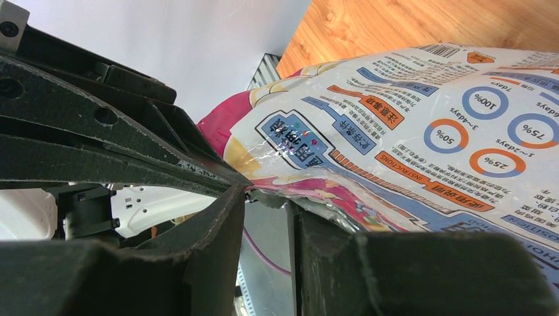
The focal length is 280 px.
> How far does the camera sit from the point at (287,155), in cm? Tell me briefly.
The z-distance from the camera to the point at (287,155) is 19.9 cm.
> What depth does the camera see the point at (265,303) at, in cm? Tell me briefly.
The depth of the point at (265,303) is 71.5 cm.
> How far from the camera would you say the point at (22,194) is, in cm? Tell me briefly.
The z-distance from the camera to the point at (22,194) is 28.2 cm.
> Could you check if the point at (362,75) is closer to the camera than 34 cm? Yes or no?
yes
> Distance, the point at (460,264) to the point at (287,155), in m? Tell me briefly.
The 3D distance between the point at (460,264) and the point at (287,155) comes to 0.168 m.
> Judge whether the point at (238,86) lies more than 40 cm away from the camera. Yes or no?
yes
